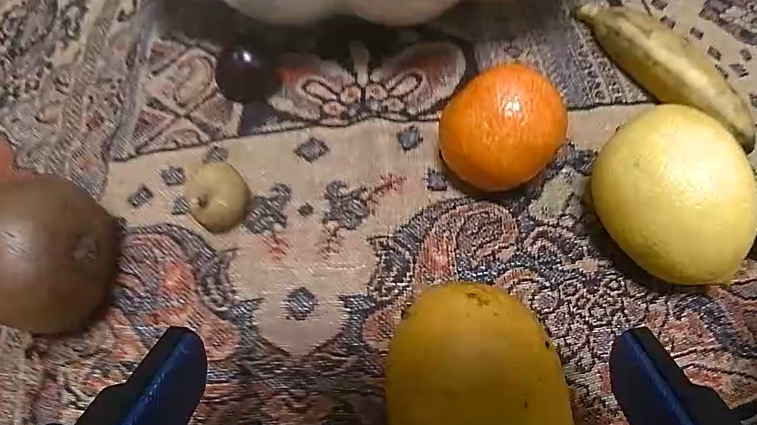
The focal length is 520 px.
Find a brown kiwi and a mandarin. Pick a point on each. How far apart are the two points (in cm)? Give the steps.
Brown kiwi: pixel (34, 244), depth ≈ 12.5 cm
Mandarin: pixel (504, 123), depth ≈ 15.7 cm
Gap across the image ≈ 14.7 cm
Depth gap = 15.7 - 12.5 = 3.2 cm
Distance = sqrt(gap across the image^2 + depth gap^2) = sqrt(14.7^2 + 3.2^2) = 15.0 cm
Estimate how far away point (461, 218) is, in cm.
18.1
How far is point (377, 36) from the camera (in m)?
0.226
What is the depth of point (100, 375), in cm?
14.4
